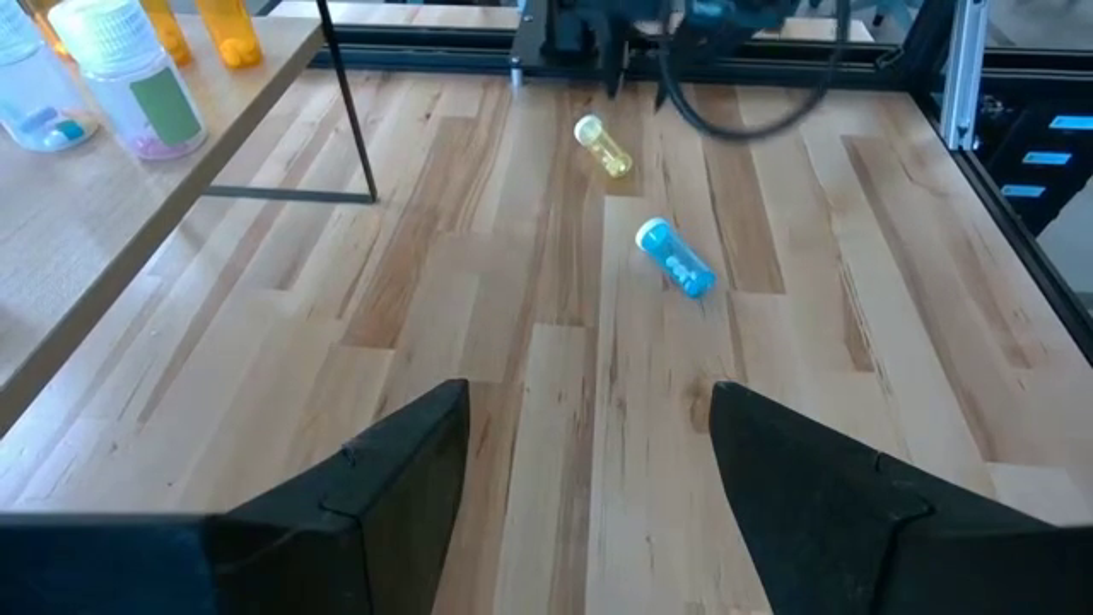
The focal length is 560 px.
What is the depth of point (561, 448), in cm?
32.1
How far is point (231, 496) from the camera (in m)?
0.302
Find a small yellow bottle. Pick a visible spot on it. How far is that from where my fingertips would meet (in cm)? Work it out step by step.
Where the fingertips would meet: pixel (601, 409), depth ≈ 11.0 cm
Small yellow bottle: pixel (590, 130), depth ≈ 50.0 cm
Forward = object depth - fingertip depth = 50.0 - 11.0 = 39.0 cm
Right of the fingertips ≈ 2.6 cm
Down from the fingertips ≈ -18.3 cm
Distance = √(forward² + right² + down²) = √(39.0² + 2.6² + (-18.3)²) = 43.2 cm
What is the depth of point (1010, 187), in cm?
63.9
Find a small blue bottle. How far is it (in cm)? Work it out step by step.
Position in the image: (658, 240)
Opposite edges: (643, 224), (708, 289)
Size in the image = √((708 - 643)² + (289 - 224)²) = 92 px
True size ≈ 6.8 cm
Distance = focal length · true size / size in the image = 560 · 6.8 / 92 = 41.4 cm
